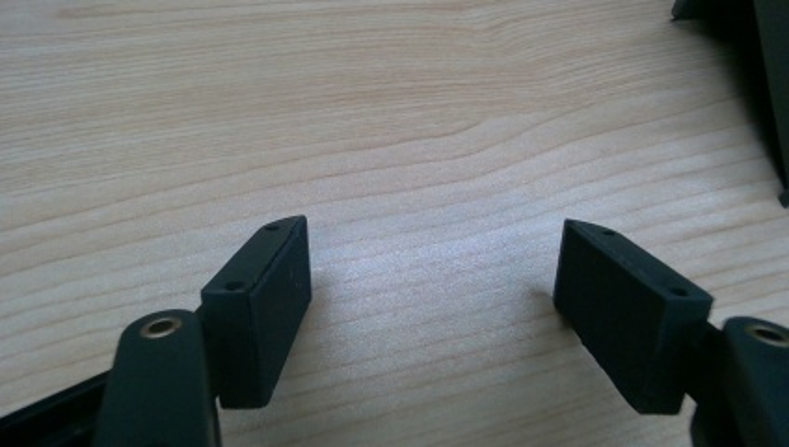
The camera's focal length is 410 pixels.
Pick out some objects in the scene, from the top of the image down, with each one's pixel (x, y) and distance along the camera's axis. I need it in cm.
- black plastic object: [646, 325]; 7.7 cm
- black plastic object: [168, 373]; 6.3 cm

